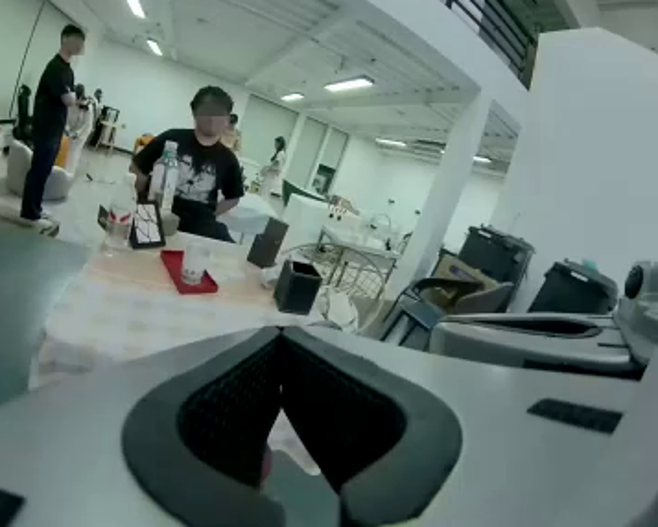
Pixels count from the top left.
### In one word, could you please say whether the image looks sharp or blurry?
Blurry

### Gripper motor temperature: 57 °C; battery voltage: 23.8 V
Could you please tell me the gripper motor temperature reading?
The gripper motor temperature is 57 °C.

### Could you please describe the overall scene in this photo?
The photo shows a large indoor room with pale walls, seen past dark gripper jaws in the foreground. A person in a black graphic T-shirt is at a table holding bottles, a small red tray and dark containers. Other people and assorted equipment are visible further back.

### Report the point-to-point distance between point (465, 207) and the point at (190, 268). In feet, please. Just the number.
17.4

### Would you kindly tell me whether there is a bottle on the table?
Yes, there is a bottle on the table.

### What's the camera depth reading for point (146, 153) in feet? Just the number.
3.4

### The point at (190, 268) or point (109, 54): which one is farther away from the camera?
point (109, 54)

